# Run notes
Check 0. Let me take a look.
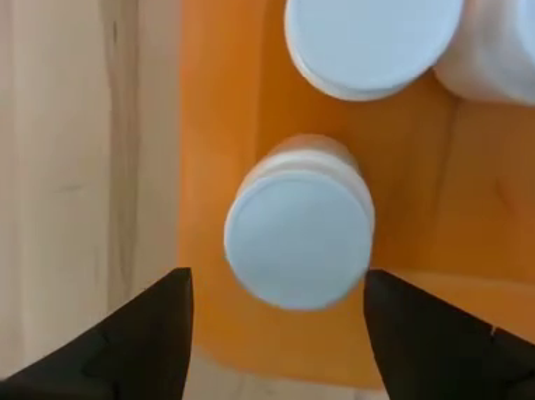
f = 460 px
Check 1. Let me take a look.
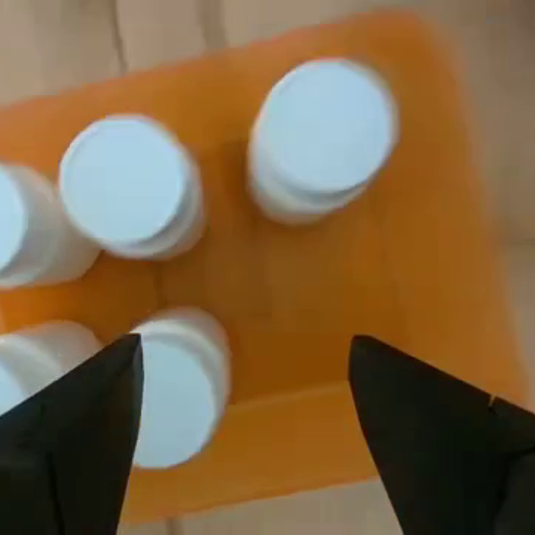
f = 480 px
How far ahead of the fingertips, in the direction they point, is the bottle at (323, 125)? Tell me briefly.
1.5 inches along the approach axis.
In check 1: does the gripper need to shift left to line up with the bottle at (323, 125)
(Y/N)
N.
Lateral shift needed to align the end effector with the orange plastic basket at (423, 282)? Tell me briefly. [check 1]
3.1 inches right, roughly.
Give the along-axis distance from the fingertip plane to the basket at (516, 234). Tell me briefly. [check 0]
The basket at (516, 234): 2.4 inches.
